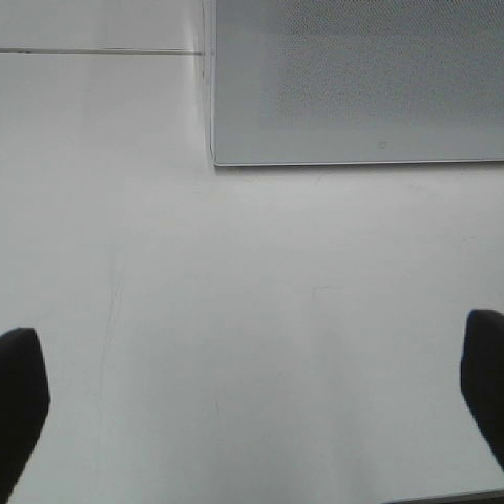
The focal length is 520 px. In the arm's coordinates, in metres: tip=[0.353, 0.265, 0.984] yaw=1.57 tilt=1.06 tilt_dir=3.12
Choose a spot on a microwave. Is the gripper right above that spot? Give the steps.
Microwave: pixel (316, 81)
Spot straight below the gripper: below the image
Offset right in the image: about 0.065 m
Offset up in the image: about 0.355 m
Image right, in the arm's axes = (cos(yaw), sin(yaw)) = (cos(1.57), sin(1.57)) = (0.001, 1.000)
Image up, in the arm's axes = (-sin(yaw), cos(yaw)) = (-1.000, 0.001)
Move = offset right * image right + offset up * image up = 0.065 * (0.001, 1.000) + 0.355 * (-1.000, 0.001) = (-0.355, 0.065) m
Target = tip + move = (0.353, 0.265) + (-0.355, 0.065) = (-0.002, 0.330) m
Length of the move = sqrt((-0.355)^2 + 0.065^2) = 0.361 m
Lined up (within 0.02 m)? 0.361 >= 0.02, so no
